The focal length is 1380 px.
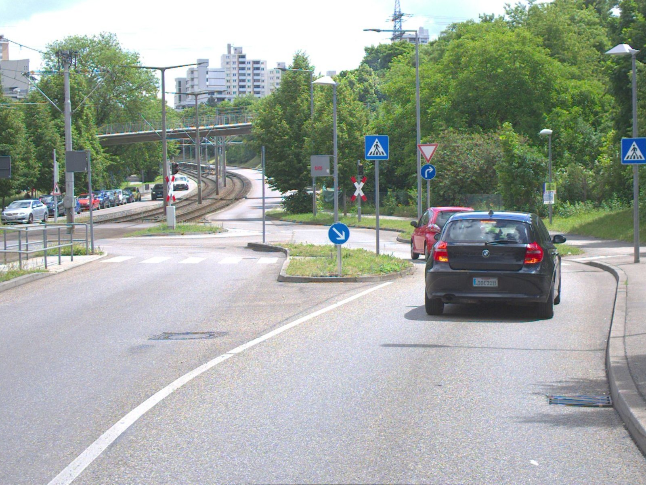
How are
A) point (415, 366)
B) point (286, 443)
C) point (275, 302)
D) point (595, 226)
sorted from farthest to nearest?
point (595, 226) → point (275, 302) → point (415, 366) → point (286, 443)

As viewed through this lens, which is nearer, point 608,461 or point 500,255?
point 608,461

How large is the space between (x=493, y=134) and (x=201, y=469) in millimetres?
65252

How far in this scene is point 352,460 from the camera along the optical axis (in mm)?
8364

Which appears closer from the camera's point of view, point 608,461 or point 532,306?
point 608,461

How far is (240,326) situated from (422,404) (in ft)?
21.4

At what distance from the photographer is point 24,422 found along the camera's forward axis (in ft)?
32.1

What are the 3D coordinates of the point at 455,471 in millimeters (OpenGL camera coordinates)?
(780, -1341, -8159)

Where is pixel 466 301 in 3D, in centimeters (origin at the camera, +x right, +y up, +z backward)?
(183, -75, -1770)

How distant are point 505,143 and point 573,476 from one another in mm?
62418

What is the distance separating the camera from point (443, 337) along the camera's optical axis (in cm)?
1594

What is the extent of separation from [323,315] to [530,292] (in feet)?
9.15

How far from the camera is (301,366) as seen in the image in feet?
42.7

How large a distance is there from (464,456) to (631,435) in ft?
4.73

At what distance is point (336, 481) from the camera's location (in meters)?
7.74

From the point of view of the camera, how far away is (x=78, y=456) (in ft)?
28.0

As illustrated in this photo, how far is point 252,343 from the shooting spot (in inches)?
591

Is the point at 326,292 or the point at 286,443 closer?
the point at 286,443

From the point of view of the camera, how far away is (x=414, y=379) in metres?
12.2

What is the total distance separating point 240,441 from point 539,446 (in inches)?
76.6

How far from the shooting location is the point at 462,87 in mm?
77661

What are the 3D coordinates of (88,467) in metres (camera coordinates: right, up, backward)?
(-1.37, -1.31, -8.10)

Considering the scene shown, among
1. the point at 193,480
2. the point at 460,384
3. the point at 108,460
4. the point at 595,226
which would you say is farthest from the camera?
the point at 595,226
